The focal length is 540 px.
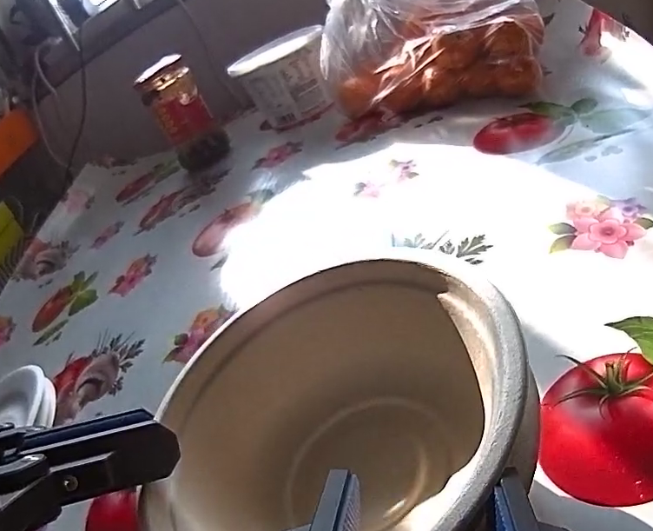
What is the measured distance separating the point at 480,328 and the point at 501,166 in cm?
21.6

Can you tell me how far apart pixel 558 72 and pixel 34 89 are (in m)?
0.867

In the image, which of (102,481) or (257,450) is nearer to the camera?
(102,481)

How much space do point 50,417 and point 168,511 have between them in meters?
0.240

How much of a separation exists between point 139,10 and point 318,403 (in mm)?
801

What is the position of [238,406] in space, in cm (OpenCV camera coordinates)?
(-3.4, 5.2, 19.5)

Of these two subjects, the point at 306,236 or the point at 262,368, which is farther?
the point at 306,236

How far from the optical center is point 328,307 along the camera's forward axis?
0.197 m

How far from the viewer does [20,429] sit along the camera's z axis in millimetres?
175

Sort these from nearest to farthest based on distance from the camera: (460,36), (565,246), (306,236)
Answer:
(565,246) → (306,236) → (460,36)

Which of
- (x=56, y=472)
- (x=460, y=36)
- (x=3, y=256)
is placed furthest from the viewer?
(x=3, y=256)

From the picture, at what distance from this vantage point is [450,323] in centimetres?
17.1

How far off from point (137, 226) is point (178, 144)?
109mm

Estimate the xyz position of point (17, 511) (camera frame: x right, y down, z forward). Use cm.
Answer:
(-8.5, 5.9, 11.3)

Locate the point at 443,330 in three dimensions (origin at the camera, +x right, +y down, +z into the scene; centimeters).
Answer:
(3.9, 2.2, 17.4)

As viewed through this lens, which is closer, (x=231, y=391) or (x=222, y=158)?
(x=231, y=391)

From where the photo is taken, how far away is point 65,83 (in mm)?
835

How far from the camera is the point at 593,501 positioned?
0.495 ft

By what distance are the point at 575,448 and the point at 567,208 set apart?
0.497ft

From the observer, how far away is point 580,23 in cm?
44.0

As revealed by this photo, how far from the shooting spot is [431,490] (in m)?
0.159

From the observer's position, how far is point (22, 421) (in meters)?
0.358

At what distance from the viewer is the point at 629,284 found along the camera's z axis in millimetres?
215
